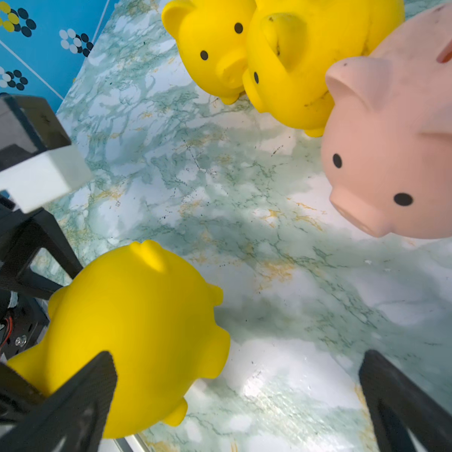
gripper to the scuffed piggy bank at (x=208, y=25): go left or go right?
left
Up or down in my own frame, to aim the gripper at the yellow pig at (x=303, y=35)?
up
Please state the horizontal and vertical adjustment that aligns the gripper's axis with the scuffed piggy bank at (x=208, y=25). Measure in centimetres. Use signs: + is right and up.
(-2.2, 13.2)
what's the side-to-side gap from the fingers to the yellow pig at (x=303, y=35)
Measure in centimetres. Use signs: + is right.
4.4
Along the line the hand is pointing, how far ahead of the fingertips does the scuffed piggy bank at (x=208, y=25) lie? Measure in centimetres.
20.4
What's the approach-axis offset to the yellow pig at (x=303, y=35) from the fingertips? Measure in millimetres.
130
